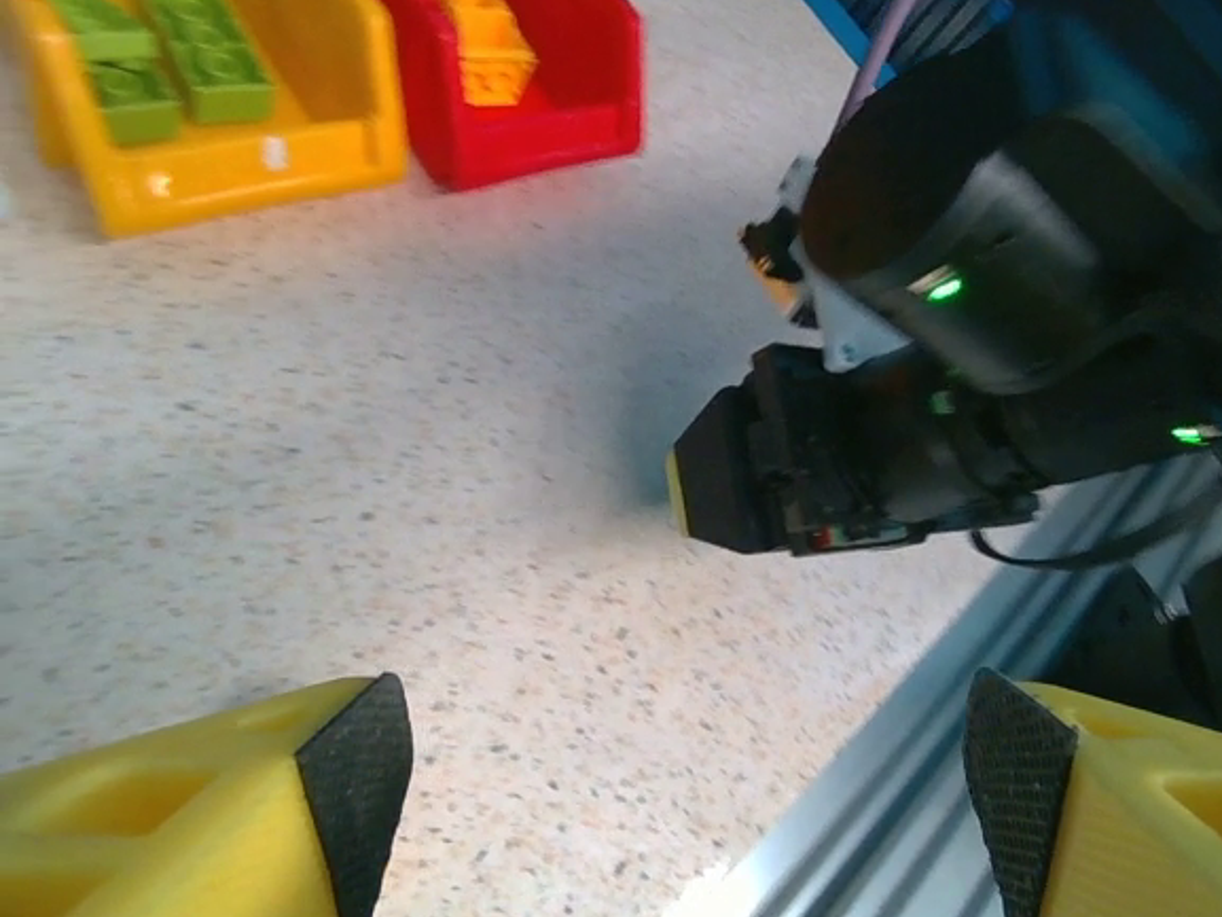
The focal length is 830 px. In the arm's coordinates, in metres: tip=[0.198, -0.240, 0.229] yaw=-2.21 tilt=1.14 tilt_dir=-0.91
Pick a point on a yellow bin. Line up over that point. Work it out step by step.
Yellow bin: at (331, 140)
Going straight down, the gripper lands at: (339, 873)
Gap right in the picture: about -0.070 m
Gap up in the picture: about 0.253 m
Picture right, in the arm's axes = (cos(yaw), sin(yaw)) = (cos(-2.21), sin(-2.21)) = (-0.597, -0.803)
Picture up, in the arm's axes = (-sin(yaw), cos(yaw)) = (0.803, -0.597)
Move = gap right * picture right + gap up * picture up = -0.070 * (-0.597, -0.803) + 0.253 * (0.803, -0.597) = (0.245, -0.095) m
Goal = tip + move = (0.198, -0.240) + (0.245, -0.095) = (0.443, -0.335) m
Length of the move = sqrt(0.245^2 + (-0.095)^2) = 0.263 m
Lined up to begin with (within 0.02 m)? 0.263 >= 0.02, so no
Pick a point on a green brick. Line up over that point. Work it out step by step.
Green brick: at (214, 60)
Going straight down, the gripper lands at: (339, 873)
Gap right in the picture: about -0.124 m
Gap up in the picture: about 0.292 m
Picture right, in the arm's axes = (cos(yaw), sin(yaw)) = (cos(-2.21), sin(-2.21)) = (-0.597, -0.803)
Picture up, in the arm's axes = (-sin(yaw), cos(yaw)) = (0.803, -0.597)
Move = gap right * picture right + gap up * picture up = -0.124 * (-0.597, -0.803) + 0.292 * (0.803, -0.597) = (0.309, -0.075) m
Goal = tip + move = (0.198, -0.240) + (0.309, -0.075) = (0.507, -0.315) m
Length of the move = sqrt(0.309^2 + (-0.075)^2) = 0.318 m
Lined up to begin with (within 0.02 m)? 0.318 >= 0.02, so no
